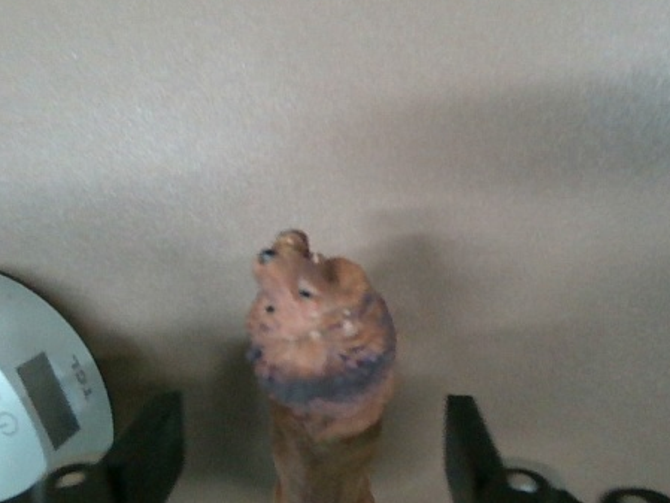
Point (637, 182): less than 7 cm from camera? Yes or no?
No
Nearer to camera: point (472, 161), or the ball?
I can't tell, because I don't see any ball.
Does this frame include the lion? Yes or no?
Yes
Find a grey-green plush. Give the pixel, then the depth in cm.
I don't see the grey-green plush anywhere in the frame.
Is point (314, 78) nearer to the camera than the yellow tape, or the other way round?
I can't spot any yellow tape.
